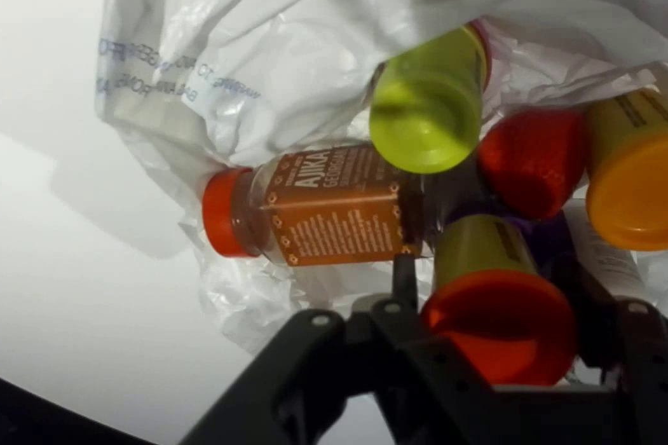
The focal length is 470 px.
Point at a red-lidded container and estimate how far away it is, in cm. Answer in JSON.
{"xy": [500, 327], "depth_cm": 14.4}
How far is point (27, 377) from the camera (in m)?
0.428
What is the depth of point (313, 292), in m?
0.222
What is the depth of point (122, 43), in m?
0.148
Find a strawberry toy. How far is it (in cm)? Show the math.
Position in the image: (532, 162)
Endpoints: (533, 109), (533, 219)
Size in the image = 219 - 109 = 110 px
Physical size ≈ 4.4 cm
Distance = focal length · physical size / size in the image = 470 · 4.4 / 110 = 18.8 cm
